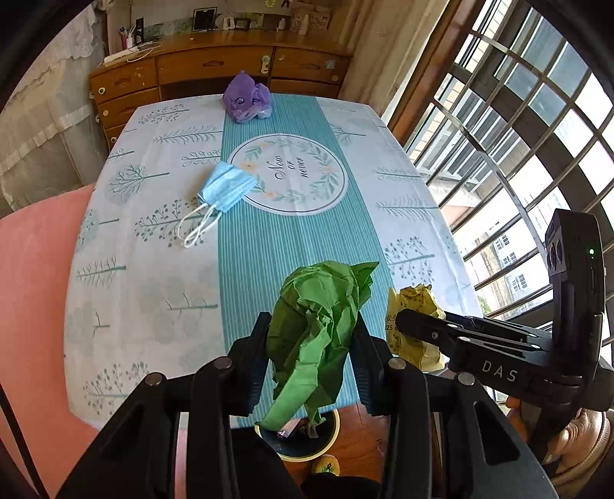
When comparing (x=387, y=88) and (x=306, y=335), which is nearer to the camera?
(x=306, y=335)

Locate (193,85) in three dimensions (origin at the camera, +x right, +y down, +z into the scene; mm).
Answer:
(-478, -742, 714)

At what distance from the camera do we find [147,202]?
0.289 metres

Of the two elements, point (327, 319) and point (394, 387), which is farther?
point (327, 319)

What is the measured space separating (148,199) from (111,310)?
17.3 centimetres

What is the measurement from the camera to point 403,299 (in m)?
0.182

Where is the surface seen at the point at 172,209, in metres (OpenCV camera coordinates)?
(-0.192, -0.073, 0.294)

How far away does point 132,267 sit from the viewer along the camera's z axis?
0.244 m

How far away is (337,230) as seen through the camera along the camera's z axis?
33.6cm

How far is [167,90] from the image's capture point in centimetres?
68.7

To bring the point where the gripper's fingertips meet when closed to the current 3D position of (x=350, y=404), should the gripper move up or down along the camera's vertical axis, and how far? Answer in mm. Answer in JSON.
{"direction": "down", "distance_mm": 133}

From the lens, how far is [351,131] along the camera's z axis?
47.5 centimetres

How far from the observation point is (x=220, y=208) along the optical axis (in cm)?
29.5

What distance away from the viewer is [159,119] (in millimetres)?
381

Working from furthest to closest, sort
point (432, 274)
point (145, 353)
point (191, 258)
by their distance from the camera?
point (432, 274) > point (191, 258) > point (145, 353)

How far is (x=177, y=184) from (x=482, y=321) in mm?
417

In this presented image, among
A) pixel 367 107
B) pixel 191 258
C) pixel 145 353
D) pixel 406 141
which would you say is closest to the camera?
pixel 145 353

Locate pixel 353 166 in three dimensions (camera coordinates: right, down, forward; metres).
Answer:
(0.088, -0.175, 0.413)

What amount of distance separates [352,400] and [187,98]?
69.2 cm

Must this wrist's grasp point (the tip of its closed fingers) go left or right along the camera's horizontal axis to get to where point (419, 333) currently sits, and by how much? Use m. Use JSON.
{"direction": "right", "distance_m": 0.081}

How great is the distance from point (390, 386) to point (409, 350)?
0.374ft

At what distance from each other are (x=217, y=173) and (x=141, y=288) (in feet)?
0.618

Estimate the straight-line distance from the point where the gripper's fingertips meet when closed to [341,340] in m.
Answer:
0.035

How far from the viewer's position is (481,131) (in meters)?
0.554

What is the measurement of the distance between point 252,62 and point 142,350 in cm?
103.7

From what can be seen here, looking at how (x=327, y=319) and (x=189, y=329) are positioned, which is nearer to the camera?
(x=327, y=319)

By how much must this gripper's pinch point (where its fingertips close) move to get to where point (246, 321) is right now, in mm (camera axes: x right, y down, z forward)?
(-67, 34, 122)
